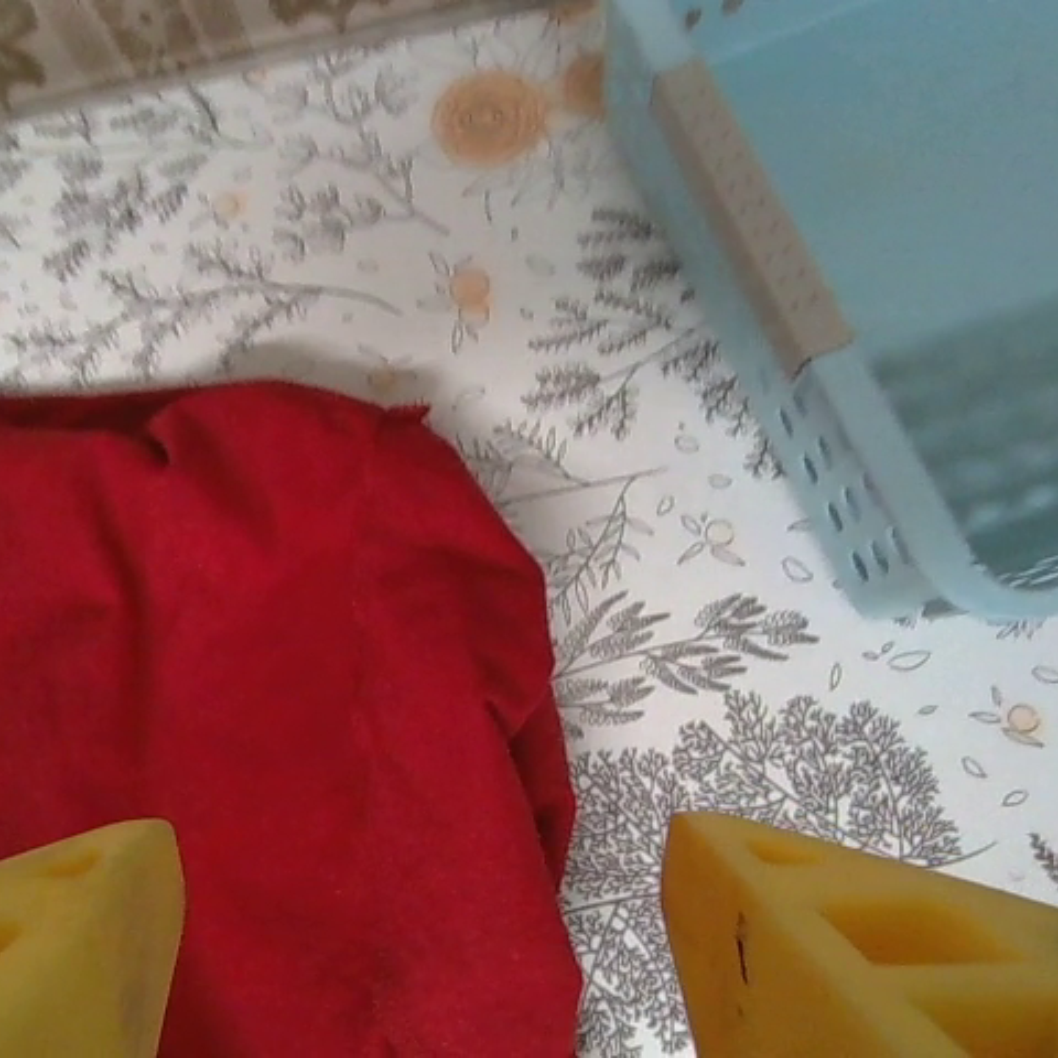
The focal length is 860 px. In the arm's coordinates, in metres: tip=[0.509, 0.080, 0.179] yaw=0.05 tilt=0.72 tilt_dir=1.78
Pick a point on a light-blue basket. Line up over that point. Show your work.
Light-blue basket: at (873, 177)
Spot straight below the gripper: (492, 804)
Error right in the picture ≈ 0.128 m
Error up in the picture ≈ 0.186 m
Picture right, in the arm's axes = (cos(yaw), sin(yaw)) = (cos(0.05), sin(0.05)) = (0.999, 0.050)
Picture up, in the arm's axes = (-sin(yaw), cos(yaw)) = (-0.050, 0.999)
Move = error right · picture right + error up · picture up = 0.128 · (0.999, 0.050) + 0.186 · (-0.050, 0.999) = (0.119, 0.192) m
New position = tip + move = (0.509, 0.080) + (0.119, 0.192) = (0.628, 0.272) m
Distance to move = √(0.119² + 0.192²) = 0.226 m
Lined up before moving (within 0.02 m)? 0.226 ≥ 0.02, so no
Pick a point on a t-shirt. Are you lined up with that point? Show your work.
T-shirt: at (241, 616)
Spot straight below the gripper: (492, 804)
Error right in the picture ≈ -0.073 m
Error up in the picture ≈ 0.055 m
Picture right, in the arm's axes = (cos(yaw), sin(yaw)) = (cos(0.05), sin(0.05)) = (0.999, 0.050)
Picture up, in the arm's axes = (-sin(yaw), cos(yaw)) = (-0.050, 0.999)
Move = error right · picture right + error up · picture up = -0.073 · (0.999, 0.050) + 0.055 · (-0.050, 0.999) = (-0.076, 0.051) m
New position = tip + move = (0.509, 0.080) + (-0.076, 0.051) = (0.433, 0.131) m
Distance to move = √((-0.076)² + 0.051²) = 0.092 m
Lined up (within 0.02 m)? 0.092 ≥ 0.02, so no
